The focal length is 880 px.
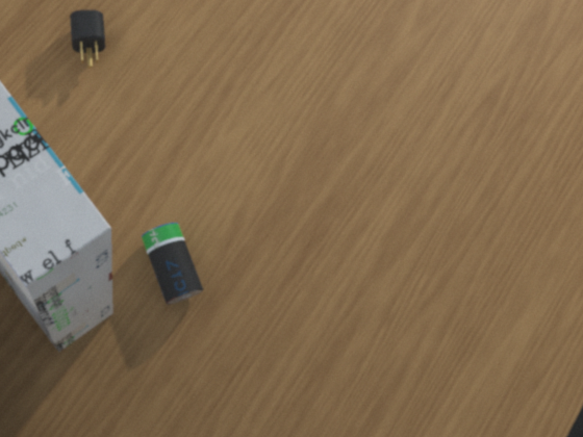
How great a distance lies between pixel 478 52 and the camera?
2.858ft

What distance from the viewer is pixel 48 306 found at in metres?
0.537

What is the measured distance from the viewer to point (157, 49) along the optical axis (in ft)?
2.650

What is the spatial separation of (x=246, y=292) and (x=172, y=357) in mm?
84

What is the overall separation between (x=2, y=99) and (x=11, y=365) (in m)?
0.301

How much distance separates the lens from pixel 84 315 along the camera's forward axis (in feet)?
2.143

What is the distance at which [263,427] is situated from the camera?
2.410 feet

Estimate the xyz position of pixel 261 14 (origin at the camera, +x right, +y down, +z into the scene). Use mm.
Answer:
(-28, -193, 837)

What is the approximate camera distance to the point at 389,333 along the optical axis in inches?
30.59

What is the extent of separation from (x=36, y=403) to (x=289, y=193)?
0.917 feet

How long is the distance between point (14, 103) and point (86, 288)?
14.2 centimetres

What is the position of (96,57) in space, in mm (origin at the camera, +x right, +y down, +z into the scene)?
(-170, -140, 768)

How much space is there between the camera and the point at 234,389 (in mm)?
738

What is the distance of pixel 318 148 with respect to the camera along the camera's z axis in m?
0.811

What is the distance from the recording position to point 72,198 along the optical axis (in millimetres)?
473

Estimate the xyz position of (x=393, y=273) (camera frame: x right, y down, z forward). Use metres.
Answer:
(0.091, 0.049, 0.793)

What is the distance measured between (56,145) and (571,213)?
47.9 cm

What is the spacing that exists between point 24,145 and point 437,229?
43.9cm
